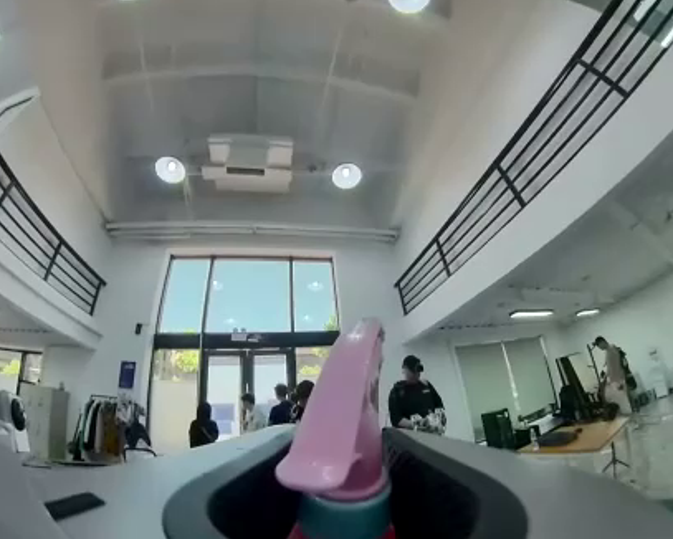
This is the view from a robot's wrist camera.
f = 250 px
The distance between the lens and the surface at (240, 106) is 335 cm.
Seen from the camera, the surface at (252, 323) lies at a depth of 380 cm.
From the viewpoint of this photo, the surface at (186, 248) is 408 cm away.
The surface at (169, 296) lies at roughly 375 cm from the camera.
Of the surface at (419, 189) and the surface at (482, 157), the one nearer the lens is the surface at (482, 157).
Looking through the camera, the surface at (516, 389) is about 375 cm away.
